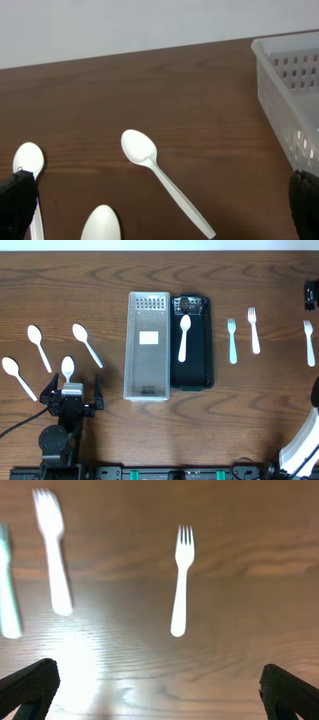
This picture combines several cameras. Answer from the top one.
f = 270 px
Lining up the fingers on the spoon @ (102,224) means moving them 55 millimetres left and 156 millimetres down.
